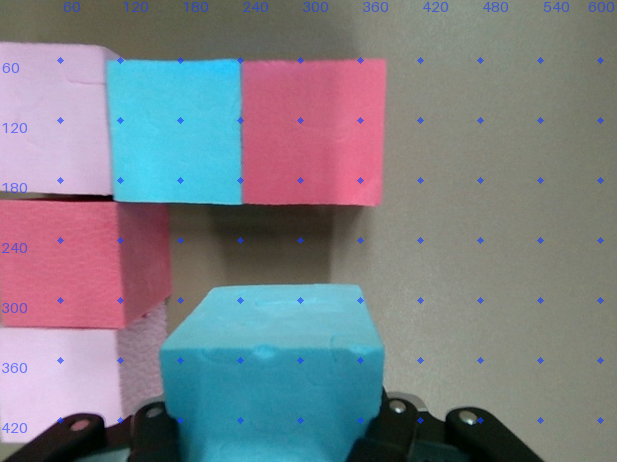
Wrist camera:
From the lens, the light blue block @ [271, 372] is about 0.099 m away.
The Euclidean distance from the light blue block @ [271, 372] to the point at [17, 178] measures 0.148 m.
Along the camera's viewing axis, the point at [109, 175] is 0.164 m out.
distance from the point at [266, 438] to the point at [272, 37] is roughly 0.198 m
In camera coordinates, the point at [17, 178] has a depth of 0.165 m.
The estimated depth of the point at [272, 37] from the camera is 0.211 m.
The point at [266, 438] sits 0.105 m from the camera.
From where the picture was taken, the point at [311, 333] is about 0.107 m away.
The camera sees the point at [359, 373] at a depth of 0.100 m.
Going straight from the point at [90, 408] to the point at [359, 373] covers 0.149 m.
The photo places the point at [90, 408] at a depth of 0.179 m.
